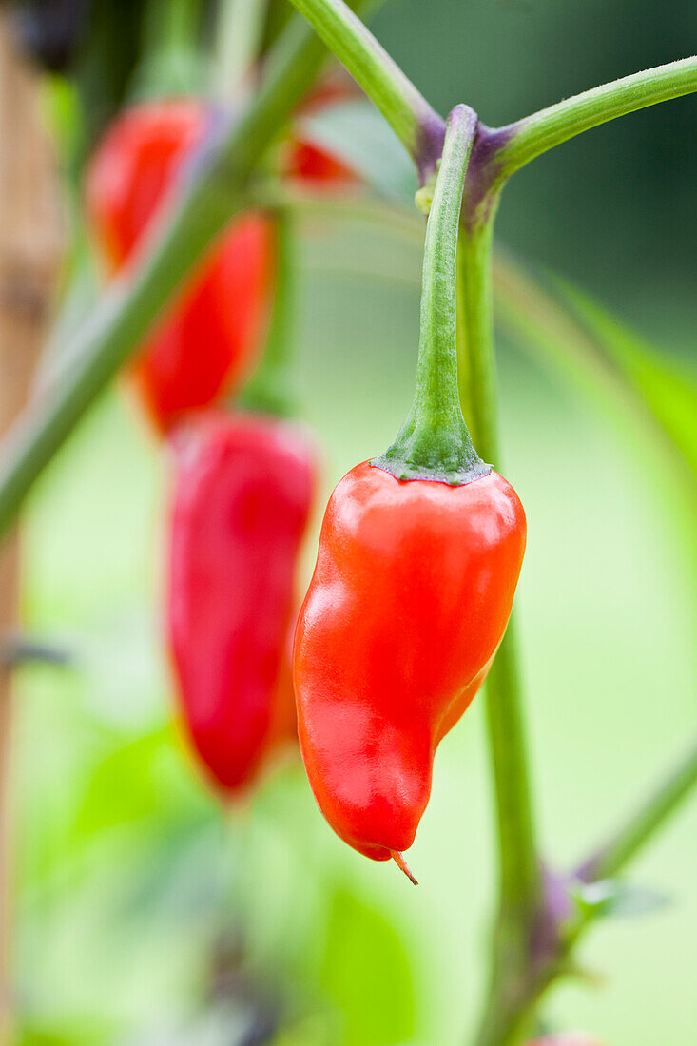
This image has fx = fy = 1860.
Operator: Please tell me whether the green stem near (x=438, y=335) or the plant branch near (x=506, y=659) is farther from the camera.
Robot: The plant branch.
